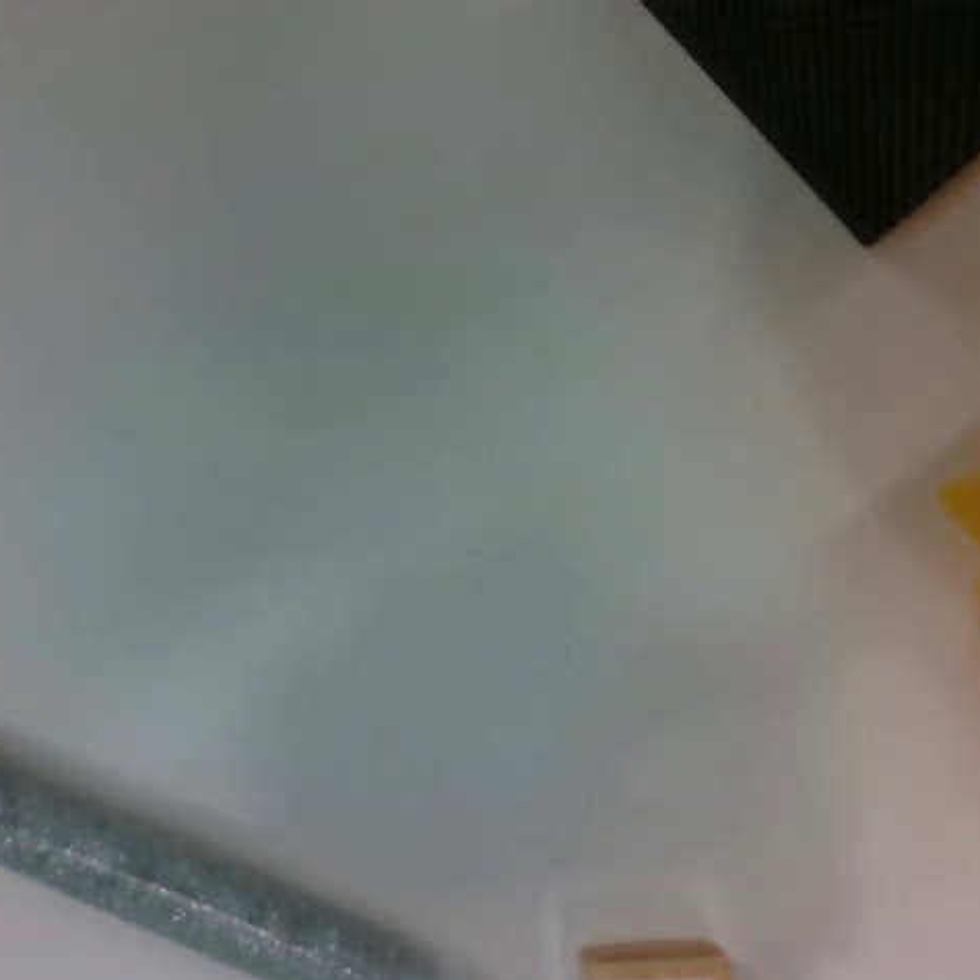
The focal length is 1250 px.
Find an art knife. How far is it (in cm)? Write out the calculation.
Location: (114, 867)
Opposite edges: (81, 900), (122, 808)
Apparent size = √((122 − 81)² + (900 − 808)²) = 101 px
Real size ≈ 1.5 cm
Distance = focal length × real size ÷ apparent size = 1250 × 1.5 ÷ 101 = 18.6 cm
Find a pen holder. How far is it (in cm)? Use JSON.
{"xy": [898, 83], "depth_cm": 17.8}
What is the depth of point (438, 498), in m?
0.206
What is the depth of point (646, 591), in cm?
20.5
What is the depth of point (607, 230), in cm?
21.2
